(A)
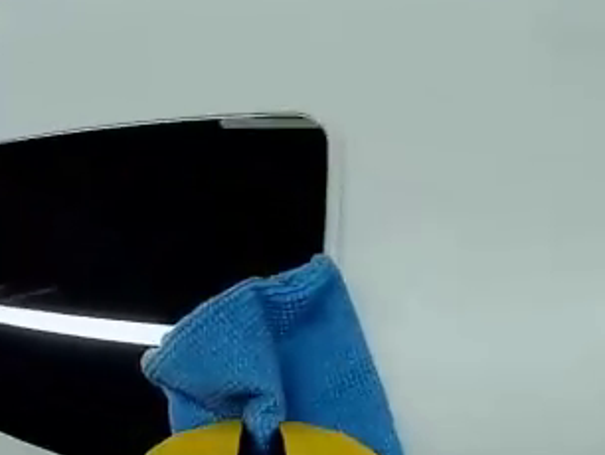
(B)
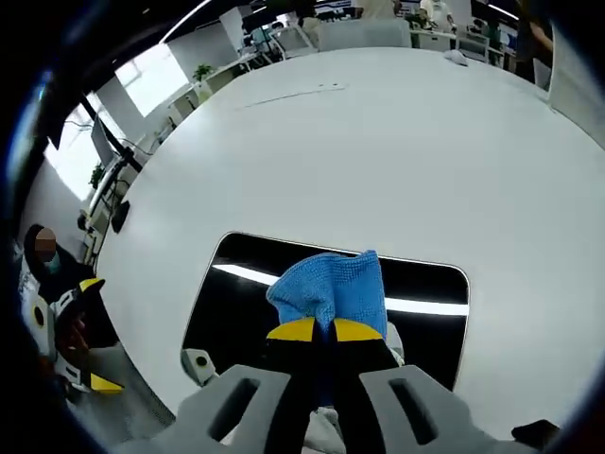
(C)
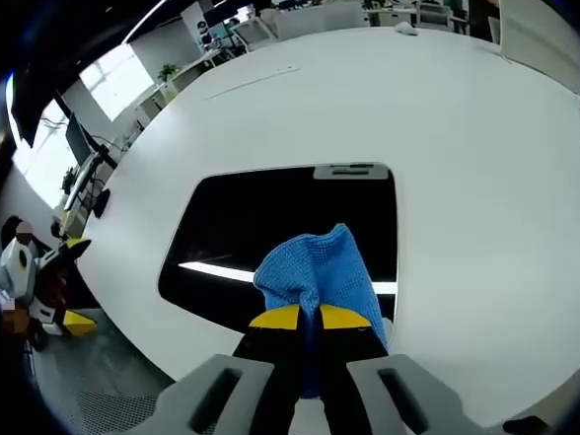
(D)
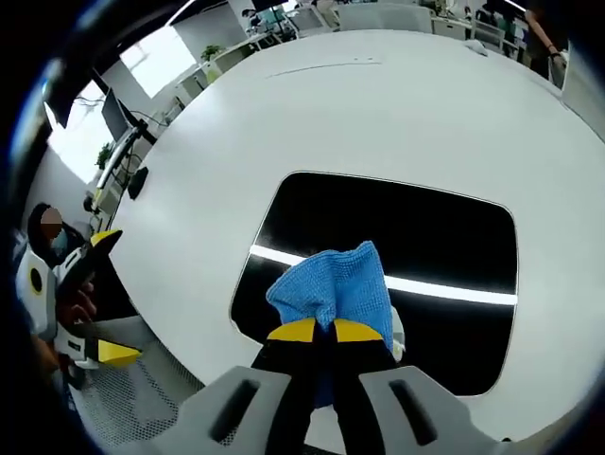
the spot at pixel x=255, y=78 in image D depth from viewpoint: 41 cm
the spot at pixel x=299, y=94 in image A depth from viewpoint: 20 cm
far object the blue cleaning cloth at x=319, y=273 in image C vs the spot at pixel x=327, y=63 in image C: the spot at pixel x=327, y=63 in image C
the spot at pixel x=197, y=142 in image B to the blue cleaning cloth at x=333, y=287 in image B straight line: 47 cm
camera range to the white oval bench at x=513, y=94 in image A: 20 cm
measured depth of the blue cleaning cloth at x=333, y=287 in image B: 12 cm
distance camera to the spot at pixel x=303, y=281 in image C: 11 cm
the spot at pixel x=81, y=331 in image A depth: 15 cm
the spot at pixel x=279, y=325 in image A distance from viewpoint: 12 cm
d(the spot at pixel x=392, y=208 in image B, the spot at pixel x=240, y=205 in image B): 17 cm
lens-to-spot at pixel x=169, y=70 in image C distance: 283 cm
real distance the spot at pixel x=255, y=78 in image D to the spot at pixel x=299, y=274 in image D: 55 cm
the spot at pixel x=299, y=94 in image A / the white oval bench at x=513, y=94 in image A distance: 12 cm
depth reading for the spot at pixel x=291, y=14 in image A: 24 cm
